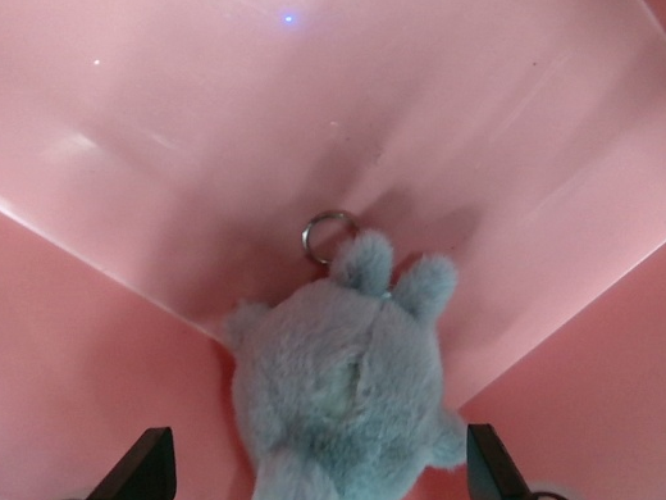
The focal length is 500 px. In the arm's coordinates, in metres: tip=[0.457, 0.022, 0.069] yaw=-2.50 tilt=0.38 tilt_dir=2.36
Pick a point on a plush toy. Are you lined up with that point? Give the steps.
Plush toy: pixel (343, 421)
Where the gripper would land: (320, 432)
Gap right in the image ≈ 0.008 m
Gap up in the image ≈ 0.002 m
Image right, in the arm's axes = (cos(yaw), sin(yaw)) = (cos(-2.50), sin(-2.50)) = (-0.801, -0.598)
Image up, in the arm's axes = (-sin(yaw), cos(yaw)) = (0.598, -0.801)
Move = gap right × image right + gap up × image up = 0.008 × (-0.801, -0.598) + 0.002 × (0.598, -0.801) = (-0.005, -0.006) m
Goal = tip + move = (0.457, 0.022) + (-0.005, -0.006) = (0.452, 0.016) m
Length of the move = √((-0.005)² + (-0.006)²) = 0.008 m
Lined up (within 0.02 m)? 0.008 < 0.02, so yes
